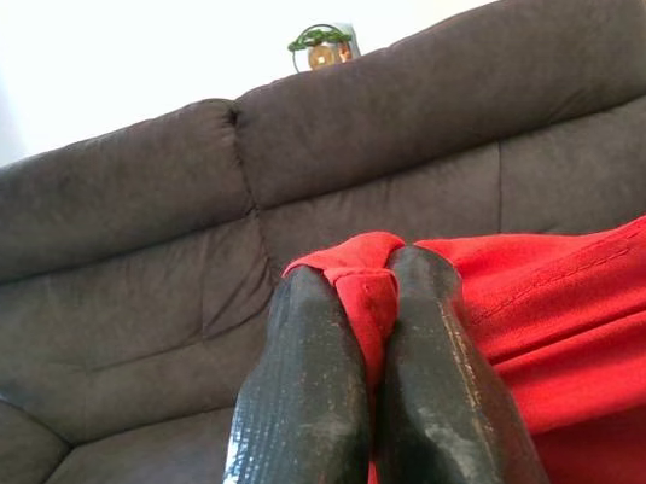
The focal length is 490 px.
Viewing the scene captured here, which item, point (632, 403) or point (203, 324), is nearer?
point (632, 403)

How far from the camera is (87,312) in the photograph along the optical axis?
0.890 meters

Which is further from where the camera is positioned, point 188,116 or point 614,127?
point 188,116

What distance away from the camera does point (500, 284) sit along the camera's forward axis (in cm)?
9.6

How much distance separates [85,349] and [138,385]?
0.396 feet

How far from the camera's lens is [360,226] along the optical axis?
0.826m

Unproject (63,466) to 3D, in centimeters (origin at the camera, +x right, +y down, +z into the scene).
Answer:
(-45.7, 39.5, 85.2)

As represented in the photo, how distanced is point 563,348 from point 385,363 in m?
0.038

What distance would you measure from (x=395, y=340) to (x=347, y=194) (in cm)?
78.5

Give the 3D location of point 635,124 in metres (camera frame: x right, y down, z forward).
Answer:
(0.493, -0.185, 0.773)

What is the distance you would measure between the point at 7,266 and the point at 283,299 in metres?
1.021

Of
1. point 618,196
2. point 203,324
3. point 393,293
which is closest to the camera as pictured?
point 393,293

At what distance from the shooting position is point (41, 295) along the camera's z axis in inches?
35.84

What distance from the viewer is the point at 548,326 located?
86 millimetres

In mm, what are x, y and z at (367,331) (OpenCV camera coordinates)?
(6, 12, 64)

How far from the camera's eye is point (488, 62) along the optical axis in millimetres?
764

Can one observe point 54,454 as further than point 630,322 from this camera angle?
Yes

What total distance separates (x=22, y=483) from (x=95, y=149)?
1.920ft

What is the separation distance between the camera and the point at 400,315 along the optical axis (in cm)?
6.8

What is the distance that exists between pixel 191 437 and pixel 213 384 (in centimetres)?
9.8

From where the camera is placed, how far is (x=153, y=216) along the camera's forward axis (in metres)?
0.873

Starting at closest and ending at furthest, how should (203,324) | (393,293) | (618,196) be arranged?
1. (393,293)
2. (618,196)
3. (203,324)

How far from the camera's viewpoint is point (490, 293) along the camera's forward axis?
93mm
